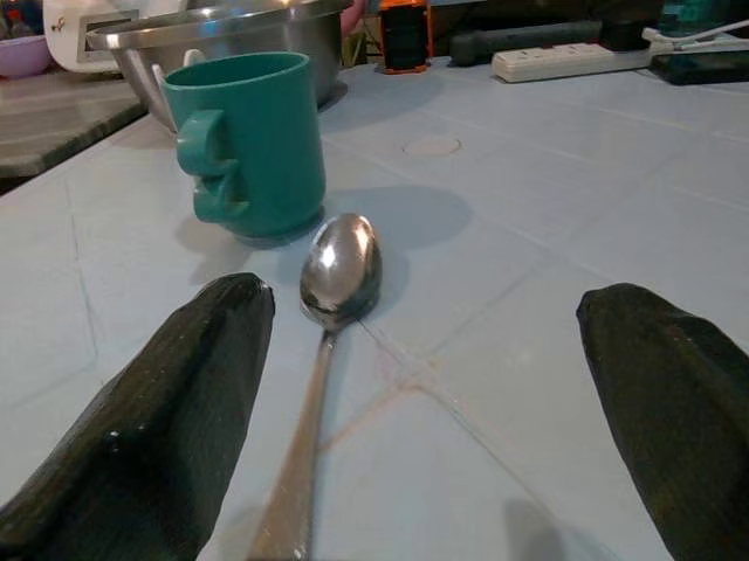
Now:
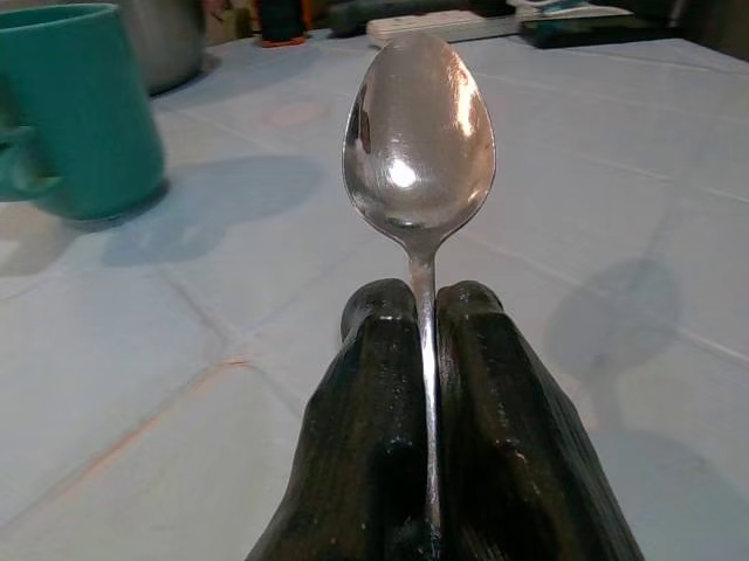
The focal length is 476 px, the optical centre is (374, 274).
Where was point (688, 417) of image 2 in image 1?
out of view
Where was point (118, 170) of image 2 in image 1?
[293, 197]
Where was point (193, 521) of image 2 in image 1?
[399, 527]
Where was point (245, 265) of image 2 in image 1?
[407, 294]
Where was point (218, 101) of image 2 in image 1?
[353, 128]
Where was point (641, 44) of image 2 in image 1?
out of view
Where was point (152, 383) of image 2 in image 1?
[342, 397]
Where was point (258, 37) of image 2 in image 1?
[378, 64]
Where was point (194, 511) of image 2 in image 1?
[398, 518]
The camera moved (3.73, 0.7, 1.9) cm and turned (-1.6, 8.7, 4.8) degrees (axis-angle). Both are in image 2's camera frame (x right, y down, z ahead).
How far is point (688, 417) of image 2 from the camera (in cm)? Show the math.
Same point in image 1: out of view, so can't triangulate
Estimated depth ≈ 13.0 cm
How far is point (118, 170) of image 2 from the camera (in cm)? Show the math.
Same point in image 1: (293, 197)
Lens distortion: small
Without the rotation = (293, 197) rotated by (1.6, -8.7, -4.8) degrees = (208, 190)
Shift in x = 208 − 118 = 90 px
Pixels from centre = 208 − 374 = -166 px
Depth = (focal length × move right − pixels from centre × move ahead) / shift = (476 × 3.73 − (-166) × 1.9) / 90 = (1775.48 − (-315.4)) / 90 = 2090.88 / 90 = 23.2 cm
